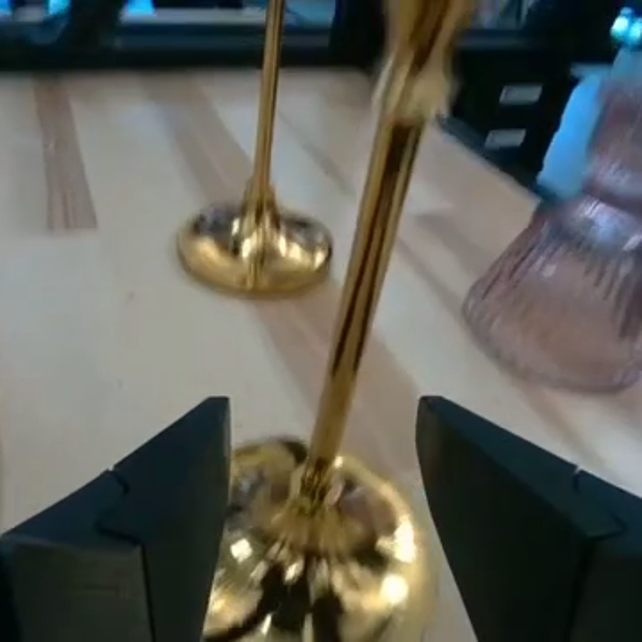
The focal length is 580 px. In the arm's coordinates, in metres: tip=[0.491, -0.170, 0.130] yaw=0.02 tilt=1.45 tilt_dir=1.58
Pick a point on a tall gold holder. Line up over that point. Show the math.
Tall gold holder: pixel (325, 576)
Going straight down, the gripper lands at: (328, 428)
Gap right in the image ≈ 0.002 m
Gap up in the image ≈ 0.003 m
Image right, in the arm's axes = (cos(yaw), sin(yaw)) = (cos(0.02), sin(0.02)) = (1.000, 0.020)
Image up, in the arm's axes = (-sin(yaw), cos(yaw)) = (-0.020, 1.000)
Move = gap right × image right + gap up × image up = 0.002 × (1.000, 0.020) + 0.003 × (-0.020, 1.000) = (0.002, 0.003) m
New position = tip + move = (0.491, -0.170) + (0.002, 0.003) = (0.493, -0.167) m
Distance to move = √(0.002² + 0.003²) = 0.004 m
Lined up already (within 0.02 m)? 0.004 < 0.02, so yes
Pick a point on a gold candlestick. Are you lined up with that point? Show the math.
Gold candlestick: pixel (254, 248)
Going straight down, the gripper lands at: (328, 428)
Gap right in the image ≈ -0.019 m
Gap up in the image ≈ 0.141 m
Image right, in the arm's axes = (cos(yaw), sin(yaw)) = (cos(0.02), sin(0.02)) = (1.000, 0.020)
Image up, in the arm's axes = (-sin(yaw), cos(yaw)) = (-0.020, 1.000)
Move = gap right × image right + gap up × image up = -0.019 × (1.000, 0.020) + 0.141 × (-0.020, 1.000) = (-0.022, 0.141) m
New position = tip + move = (0.491, -0.170) + (-0.022, 0.141) = (0.469, -0.029) m
Distance to move = √((-0.022)² + 0.141²) = 0.143 m
Lined up (within 0.02 m)? 0.143 ≥ 0.02, so no
